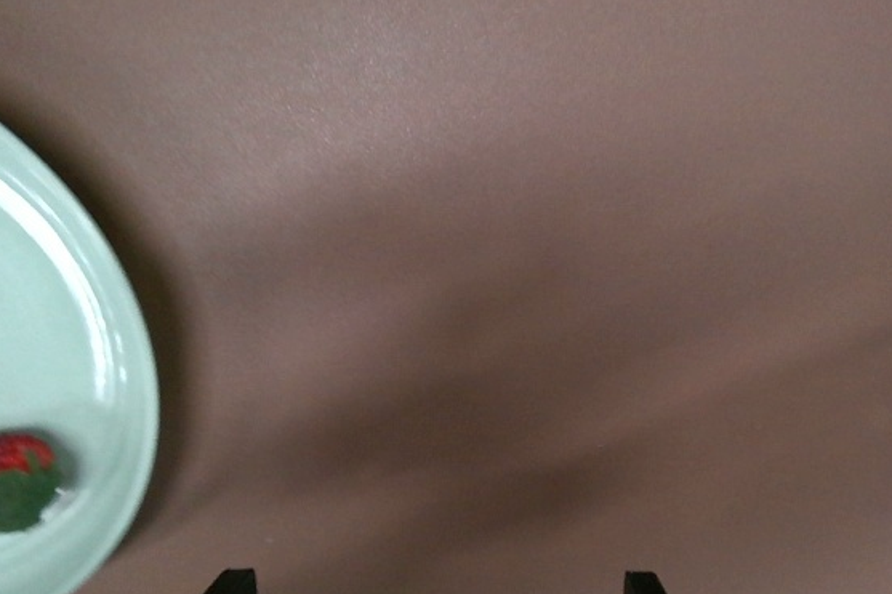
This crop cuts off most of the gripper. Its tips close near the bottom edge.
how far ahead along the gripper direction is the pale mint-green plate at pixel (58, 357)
1.8 inches
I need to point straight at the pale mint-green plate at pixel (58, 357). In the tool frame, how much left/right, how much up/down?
5.1 inches left, 2.2 inches up
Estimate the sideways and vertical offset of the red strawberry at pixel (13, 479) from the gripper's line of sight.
5.4 inches left, 0.7 inches up
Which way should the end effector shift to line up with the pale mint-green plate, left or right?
Left
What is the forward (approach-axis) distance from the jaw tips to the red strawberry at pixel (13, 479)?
1.2 inches
